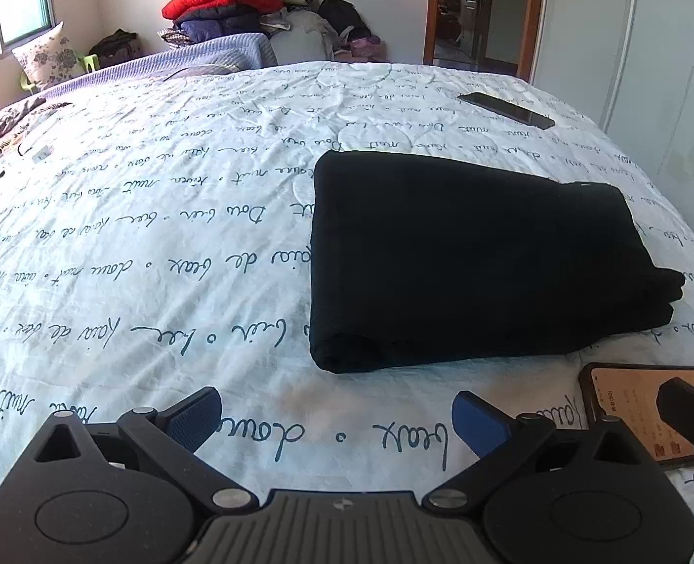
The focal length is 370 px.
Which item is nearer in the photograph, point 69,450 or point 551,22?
point 69,450

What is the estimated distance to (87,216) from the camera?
310 millimetres

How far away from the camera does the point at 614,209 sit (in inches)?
10.40

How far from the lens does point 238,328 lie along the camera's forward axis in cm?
21.3

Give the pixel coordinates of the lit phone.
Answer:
(657, 412)

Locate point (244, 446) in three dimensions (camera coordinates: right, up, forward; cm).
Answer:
(-4.9, -7.7, 15.7)

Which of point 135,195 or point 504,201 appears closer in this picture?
point 504,201

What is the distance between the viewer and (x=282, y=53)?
1831 millimetres

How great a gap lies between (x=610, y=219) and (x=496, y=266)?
0.145m

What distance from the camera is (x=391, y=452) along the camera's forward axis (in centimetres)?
15.6

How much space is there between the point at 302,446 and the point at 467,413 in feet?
0.260

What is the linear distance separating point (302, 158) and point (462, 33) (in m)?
4.609

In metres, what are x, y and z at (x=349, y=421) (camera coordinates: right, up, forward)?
(0.001, -0.067, 0.169)

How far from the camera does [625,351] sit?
0.638 feet

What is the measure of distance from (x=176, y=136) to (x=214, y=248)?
0.275 m

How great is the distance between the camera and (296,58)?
1.850m

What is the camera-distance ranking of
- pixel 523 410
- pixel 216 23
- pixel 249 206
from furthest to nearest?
pixel 216 23, pixel 249 206, pixel 523 410

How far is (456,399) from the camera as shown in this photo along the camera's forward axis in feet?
0.437
